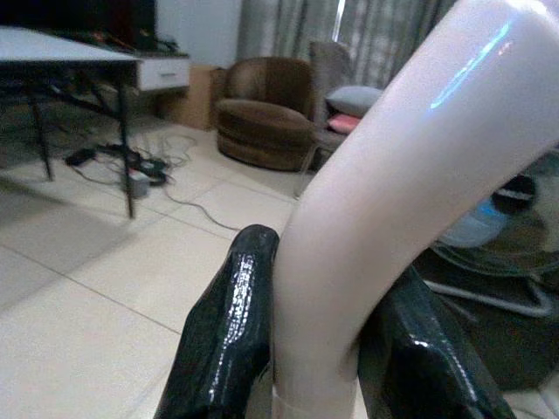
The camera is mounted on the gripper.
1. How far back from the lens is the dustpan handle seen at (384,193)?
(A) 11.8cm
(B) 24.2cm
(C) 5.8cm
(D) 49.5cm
(C) 5.8cm
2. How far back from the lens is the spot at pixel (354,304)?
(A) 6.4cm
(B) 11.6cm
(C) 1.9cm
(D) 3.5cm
(A) 6.4cm
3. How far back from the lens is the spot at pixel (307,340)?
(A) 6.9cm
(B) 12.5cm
(A) 6.9cm
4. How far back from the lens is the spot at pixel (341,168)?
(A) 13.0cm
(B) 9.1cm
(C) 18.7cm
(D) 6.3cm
(D) 6.3cm
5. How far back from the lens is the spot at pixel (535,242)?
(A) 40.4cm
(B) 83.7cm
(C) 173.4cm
(B) 83.7cm
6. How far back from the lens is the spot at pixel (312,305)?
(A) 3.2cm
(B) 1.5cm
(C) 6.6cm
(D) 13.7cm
(C) 6.6cm
